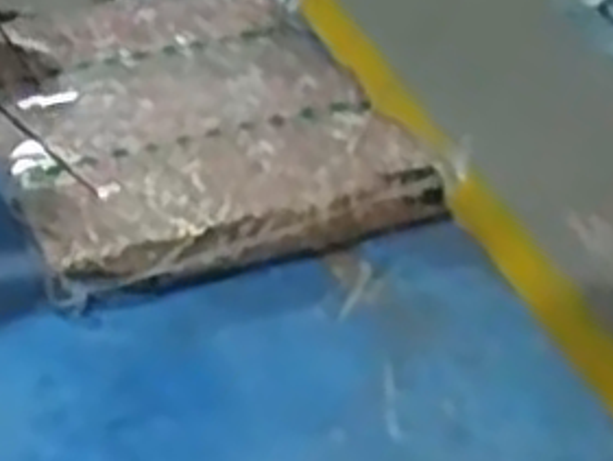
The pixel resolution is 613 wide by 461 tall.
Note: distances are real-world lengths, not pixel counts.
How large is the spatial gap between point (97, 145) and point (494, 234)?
1283 mm

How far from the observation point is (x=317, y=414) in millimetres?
1061

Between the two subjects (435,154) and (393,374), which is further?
(435,154)

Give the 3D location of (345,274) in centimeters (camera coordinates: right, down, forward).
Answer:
(3.3, 3.8, 122.6)

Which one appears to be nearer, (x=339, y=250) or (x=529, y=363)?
(x=529, y=363)

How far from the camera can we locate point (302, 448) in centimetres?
102.7

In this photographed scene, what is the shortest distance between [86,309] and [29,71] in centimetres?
38.6

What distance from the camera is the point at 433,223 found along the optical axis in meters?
1.277

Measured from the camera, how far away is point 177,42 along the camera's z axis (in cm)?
154.8

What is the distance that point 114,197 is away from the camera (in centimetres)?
124.4

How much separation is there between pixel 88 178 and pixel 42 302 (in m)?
0.134

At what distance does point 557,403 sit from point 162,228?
13.84 inches

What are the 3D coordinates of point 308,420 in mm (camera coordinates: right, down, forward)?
(1, 141, 1057)

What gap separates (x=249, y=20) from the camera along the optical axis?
5.230 ft

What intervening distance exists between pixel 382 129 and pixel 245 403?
0.343 meters

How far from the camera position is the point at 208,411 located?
107.2 centimetres

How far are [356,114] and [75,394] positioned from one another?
0.426 m

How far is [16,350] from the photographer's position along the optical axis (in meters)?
1.150

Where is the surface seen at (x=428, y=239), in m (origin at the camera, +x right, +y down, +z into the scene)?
(0.106, 0.008, 1.260)

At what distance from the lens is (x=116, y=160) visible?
130.9cm

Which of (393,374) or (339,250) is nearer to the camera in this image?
(393,374)
